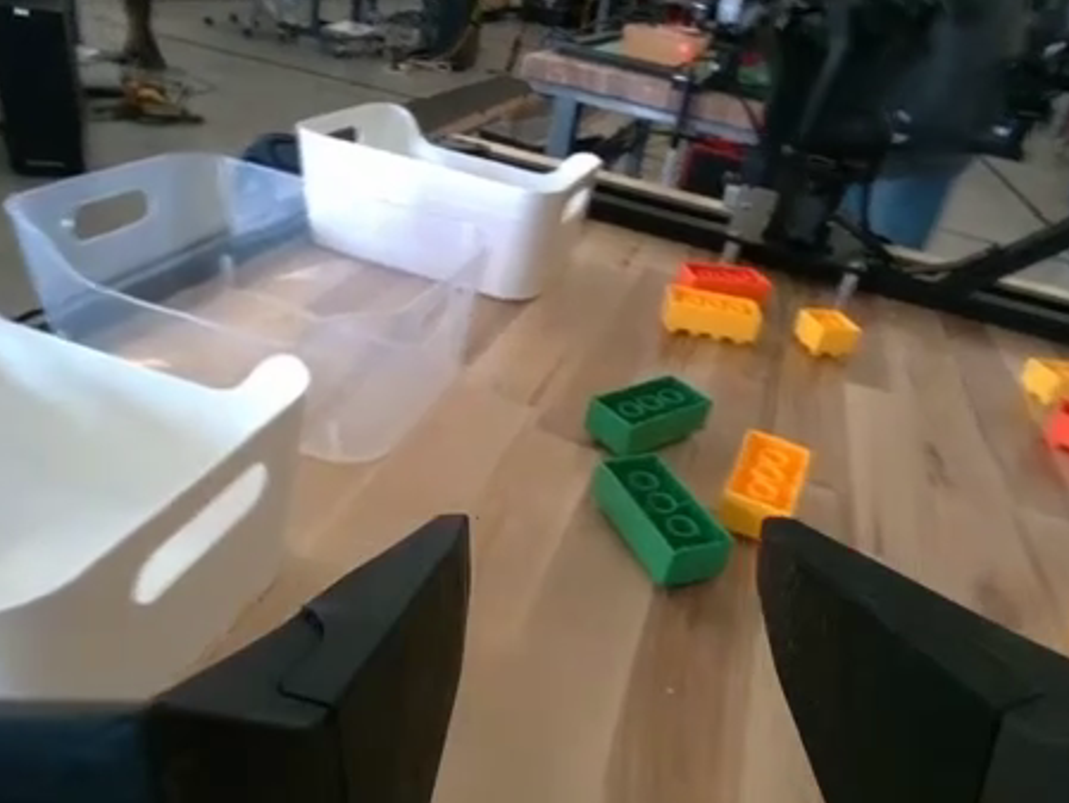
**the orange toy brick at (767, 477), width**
32 millimeters wide.

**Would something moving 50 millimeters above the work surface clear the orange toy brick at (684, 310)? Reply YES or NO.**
YES

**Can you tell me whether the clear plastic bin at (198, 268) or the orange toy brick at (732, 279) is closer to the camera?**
Should be the clear plastic bin.

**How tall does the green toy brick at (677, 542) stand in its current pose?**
Its top is 23 millimeters up.

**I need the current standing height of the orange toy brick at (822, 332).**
It's 20 millimeters tall.

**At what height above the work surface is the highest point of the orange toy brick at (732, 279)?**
It reaches 29 millimeters.

